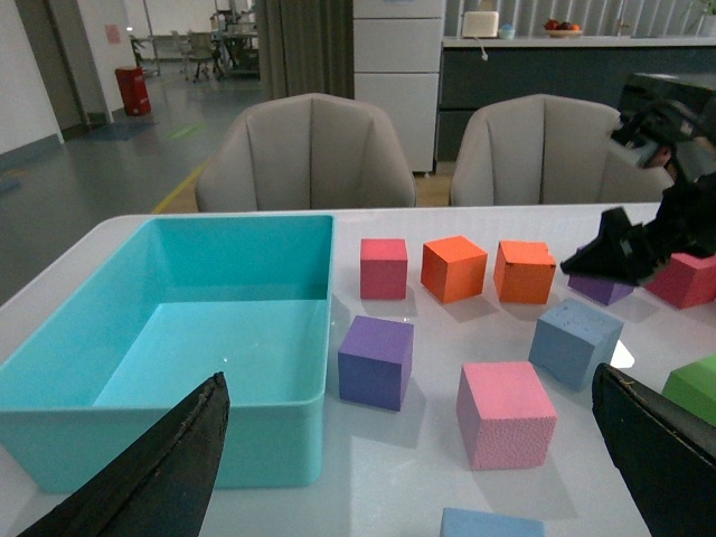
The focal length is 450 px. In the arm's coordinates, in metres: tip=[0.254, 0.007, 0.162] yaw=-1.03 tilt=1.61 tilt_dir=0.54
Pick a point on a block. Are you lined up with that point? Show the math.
Block: at (506, 411)
Where the gripper would land if it went straight down: below the image
Gap right in the image ≈ 0.109 m
Gap up in the image ≈ 0.168 m
Image right, in the arm's axes = (cos(yaw), sin(yaw)) = (cos(-1.03), sin(-1.03)) = (0.515, -0.857)
Image up, in the arm's axes = (-sin(yaw), cos(yaw)) = (0.857, 0.515)
Move = gap right · image right + gap up · image up = 0.109 · (0.515, -0.857) + 0.168 · (0.857, 0.515) = (0.200, -0.007) m
Goal = tip + move = (0.254, 0.007) + (0.200, -0.007) = (0.454, 0.000) m
Length of the move = √(0.200² + (-0.007)²) = 0.200 m
Lined up (within 0.02 m)? 0.200 ≥ 0.02, so no
